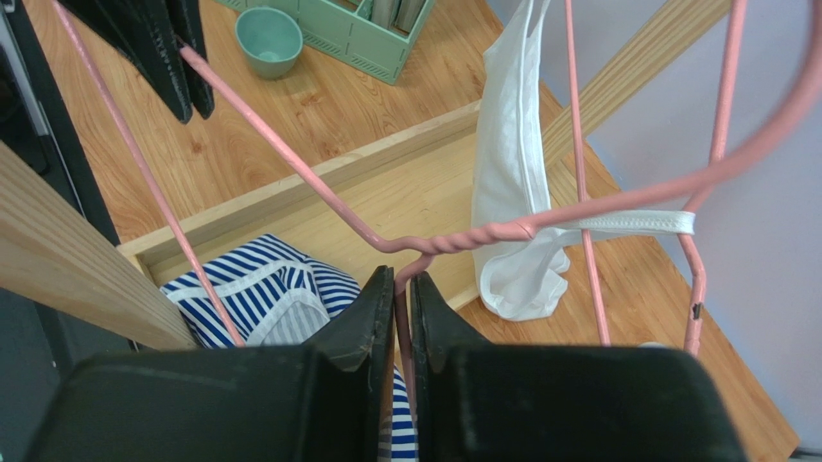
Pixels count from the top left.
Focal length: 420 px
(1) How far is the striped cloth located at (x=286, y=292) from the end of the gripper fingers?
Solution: 27.5 cm
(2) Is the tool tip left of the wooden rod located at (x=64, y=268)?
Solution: no
